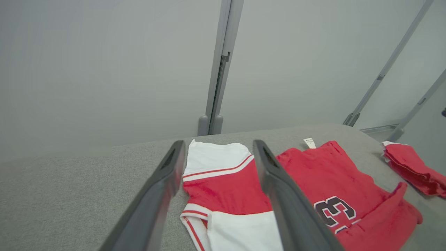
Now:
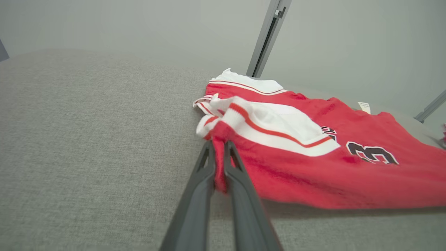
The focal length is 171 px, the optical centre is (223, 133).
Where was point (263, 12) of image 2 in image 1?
[209, 59]
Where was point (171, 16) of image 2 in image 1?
[114, 79]
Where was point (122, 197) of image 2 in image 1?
out of view
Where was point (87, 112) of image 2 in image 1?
out of view
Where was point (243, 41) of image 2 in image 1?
[195, 87]
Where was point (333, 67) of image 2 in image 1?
[281, 91]
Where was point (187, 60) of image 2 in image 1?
[141, 116]
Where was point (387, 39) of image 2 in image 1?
[319, 60]
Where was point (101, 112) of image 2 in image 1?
out of view
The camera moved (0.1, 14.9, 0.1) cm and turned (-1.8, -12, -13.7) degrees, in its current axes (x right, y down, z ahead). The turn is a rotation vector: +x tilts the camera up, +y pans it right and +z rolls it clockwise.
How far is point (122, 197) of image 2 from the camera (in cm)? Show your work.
Same point in image 1: out of view, so can't triangulate
Depth by eye ~ 13.3 cm
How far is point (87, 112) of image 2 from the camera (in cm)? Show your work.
Same point in image 1: out of view, so can't triangulate
Depth by eye ~ 18.8 cm
